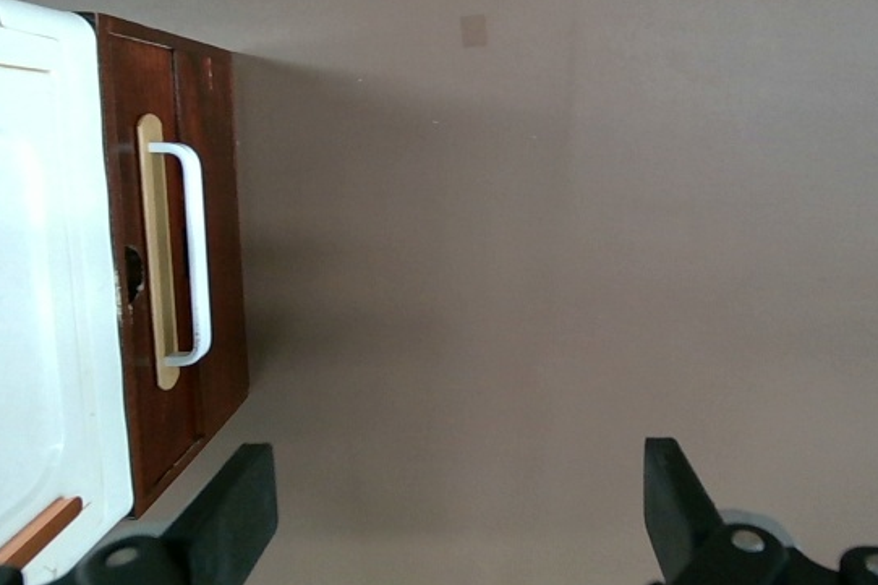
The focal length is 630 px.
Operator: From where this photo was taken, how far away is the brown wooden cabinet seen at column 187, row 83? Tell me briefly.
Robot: It's 0.512 m away.
